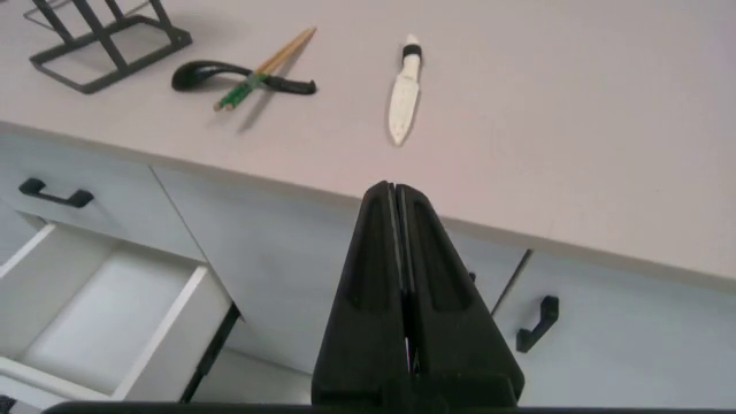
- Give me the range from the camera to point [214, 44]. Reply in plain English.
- Along the camera's viewing axis, point [214, 44] is 51.1 cm out.
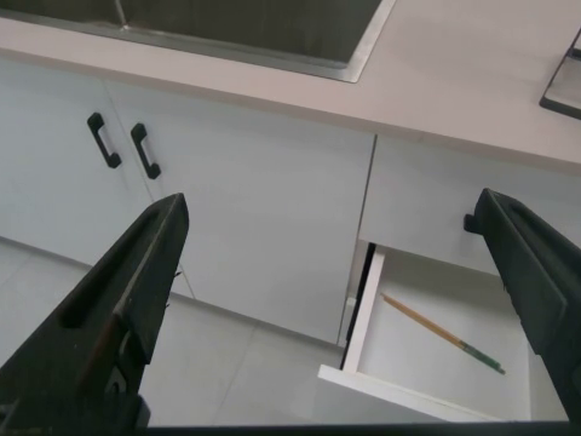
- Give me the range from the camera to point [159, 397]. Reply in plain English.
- Along the camera's viewing axis, point [159, 397] is 100.4 cm out.
